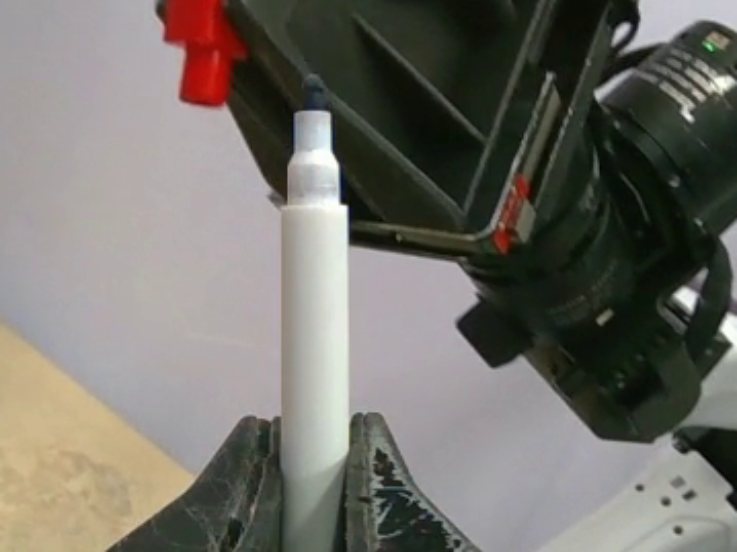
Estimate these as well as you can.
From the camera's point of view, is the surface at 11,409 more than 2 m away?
nope
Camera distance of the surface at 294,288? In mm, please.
113 mm
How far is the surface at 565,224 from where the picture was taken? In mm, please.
266 mm
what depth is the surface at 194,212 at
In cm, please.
78.2 cm
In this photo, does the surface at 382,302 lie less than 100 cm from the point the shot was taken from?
yep
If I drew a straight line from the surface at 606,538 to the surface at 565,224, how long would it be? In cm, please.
31.1 cm
